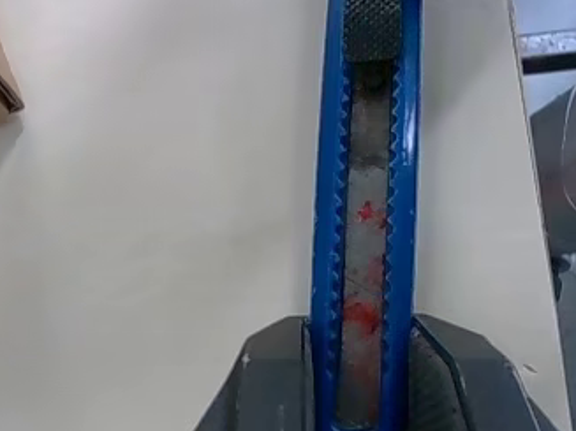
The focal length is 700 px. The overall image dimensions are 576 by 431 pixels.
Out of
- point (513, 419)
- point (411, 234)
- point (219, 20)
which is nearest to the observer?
point (513, 419)

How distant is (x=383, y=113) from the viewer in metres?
0.111

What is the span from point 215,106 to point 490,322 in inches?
2.46

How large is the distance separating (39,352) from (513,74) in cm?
9.3

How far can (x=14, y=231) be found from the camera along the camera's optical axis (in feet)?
0.413

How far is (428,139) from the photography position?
11.7 cm

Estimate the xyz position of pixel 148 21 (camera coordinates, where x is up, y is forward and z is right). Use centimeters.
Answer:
(3.7, 14.1, -2.7)

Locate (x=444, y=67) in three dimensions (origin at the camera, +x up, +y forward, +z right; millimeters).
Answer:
(25, 121, 27)

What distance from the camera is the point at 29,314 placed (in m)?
0.120

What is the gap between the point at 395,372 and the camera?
0.089 m

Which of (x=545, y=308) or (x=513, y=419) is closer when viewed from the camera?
(x=513, y=419)

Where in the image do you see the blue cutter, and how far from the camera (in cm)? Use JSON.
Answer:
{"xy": [369, 187], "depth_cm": 10.7}

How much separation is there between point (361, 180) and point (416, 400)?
37mm

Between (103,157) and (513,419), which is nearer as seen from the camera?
(513,419)

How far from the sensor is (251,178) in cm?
12.2

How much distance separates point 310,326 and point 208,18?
7.1 centimetres

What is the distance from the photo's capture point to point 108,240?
123 millimetres

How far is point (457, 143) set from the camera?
4.56 inches
